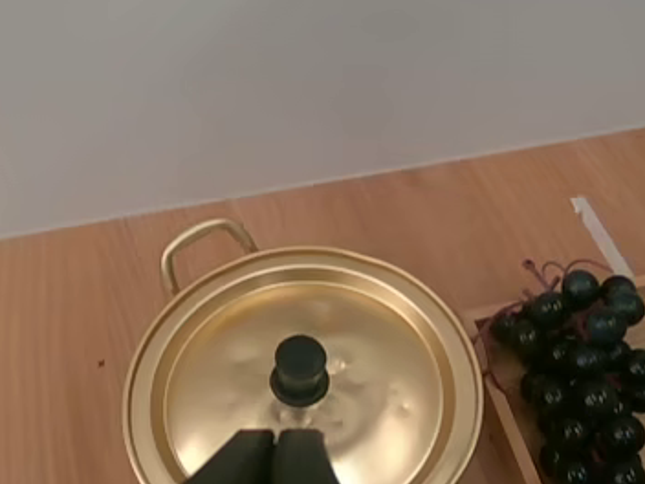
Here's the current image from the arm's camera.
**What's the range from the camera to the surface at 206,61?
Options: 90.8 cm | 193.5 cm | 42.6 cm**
42.6 cm

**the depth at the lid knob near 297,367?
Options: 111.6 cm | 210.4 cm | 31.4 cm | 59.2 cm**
31.4 cm

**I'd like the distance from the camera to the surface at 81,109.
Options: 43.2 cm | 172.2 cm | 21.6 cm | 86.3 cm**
43.2 cm

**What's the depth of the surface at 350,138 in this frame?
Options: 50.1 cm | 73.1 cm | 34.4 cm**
50.1 cm

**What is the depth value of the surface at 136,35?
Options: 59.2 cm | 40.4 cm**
40.4 cm

